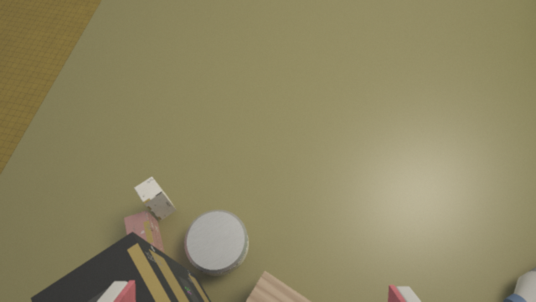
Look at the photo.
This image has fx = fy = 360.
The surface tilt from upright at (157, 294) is 90 degrees.
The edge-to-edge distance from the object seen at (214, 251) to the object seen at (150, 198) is 40 millimeters.
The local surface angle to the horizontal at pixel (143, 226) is 0 degrees.
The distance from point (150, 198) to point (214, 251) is 108 millimeters.
